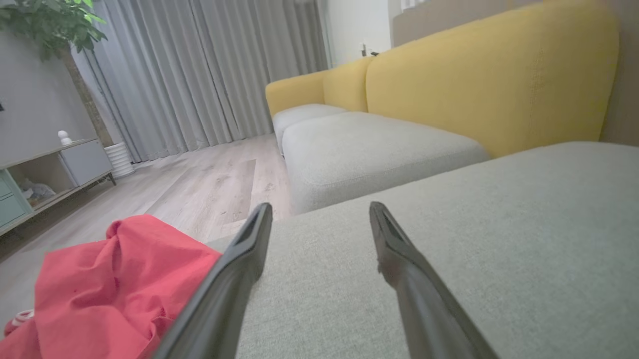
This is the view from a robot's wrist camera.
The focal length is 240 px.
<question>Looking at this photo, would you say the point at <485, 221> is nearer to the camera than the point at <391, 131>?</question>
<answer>yes</answer>
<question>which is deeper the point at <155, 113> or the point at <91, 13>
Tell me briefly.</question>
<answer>Looks like the point at <155, 113>.</answer>
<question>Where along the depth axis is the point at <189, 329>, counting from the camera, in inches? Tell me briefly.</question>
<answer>I'd estimate 2.2 inches.</answer>
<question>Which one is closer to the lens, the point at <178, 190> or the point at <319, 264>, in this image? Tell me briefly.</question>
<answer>The closer one is the point at <319, 264>.</answer>
